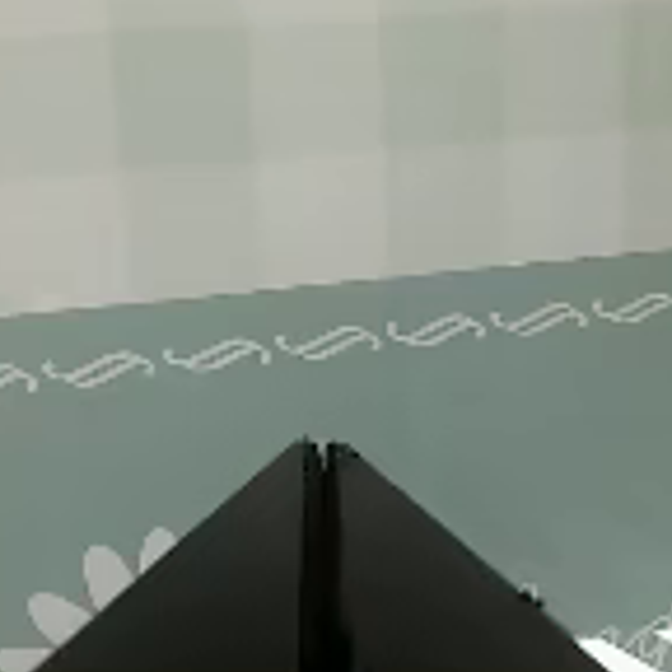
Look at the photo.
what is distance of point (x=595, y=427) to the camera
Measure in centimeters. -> 37.5 cm
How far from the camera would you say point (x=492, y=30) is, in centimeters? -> 33.6 cm
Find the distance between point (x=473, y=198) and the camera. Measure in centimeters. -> 34.7 cm
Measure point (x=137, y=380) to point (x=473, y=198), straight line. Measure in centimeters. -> 11.7 cm
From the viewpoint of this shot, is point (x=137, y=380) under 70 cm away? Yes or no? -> Yes
